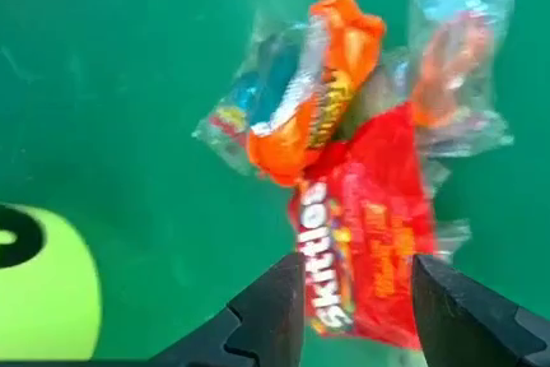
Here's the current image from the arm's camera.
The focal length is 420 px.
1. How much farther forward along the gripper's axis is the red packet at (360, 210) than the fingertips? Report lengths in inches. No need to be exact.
Around 2 inches
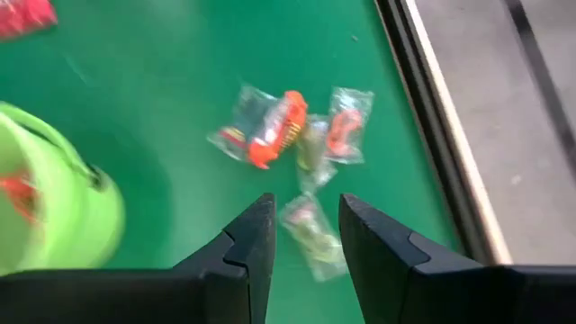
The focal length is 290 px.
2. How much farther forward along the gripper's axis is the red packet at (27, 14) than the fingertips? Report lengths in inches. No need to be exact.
Around 9 inches
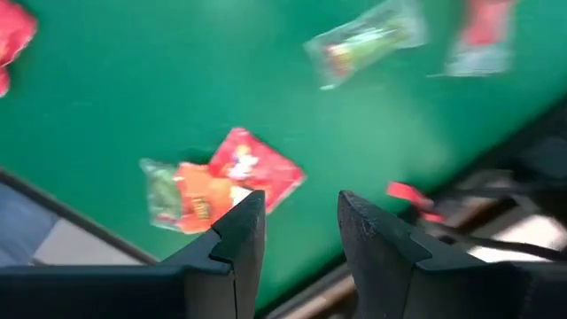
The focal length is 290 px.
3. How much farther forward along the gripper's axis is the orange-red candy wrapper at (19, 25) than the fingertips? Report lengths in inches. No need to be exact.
Around 6 inches
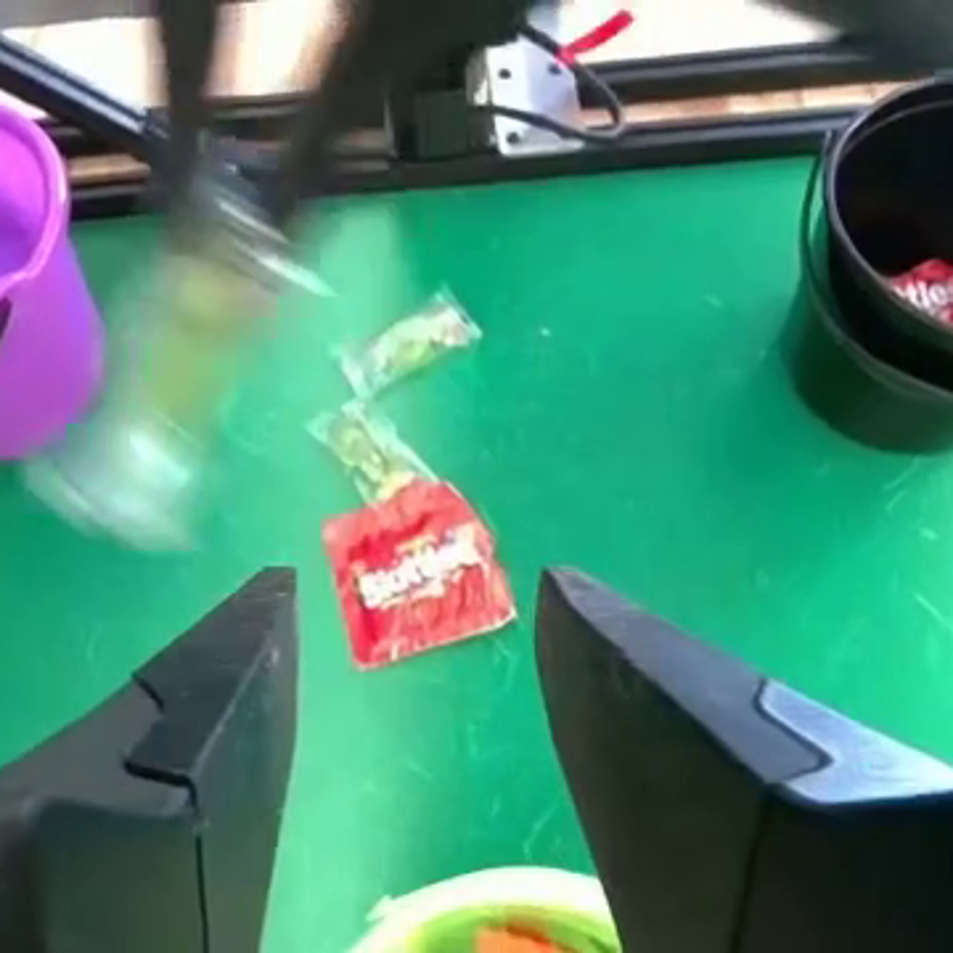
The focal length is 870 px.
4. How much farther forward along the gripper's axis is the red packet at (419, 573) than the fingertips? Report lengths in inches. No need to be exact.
Around 11 inches
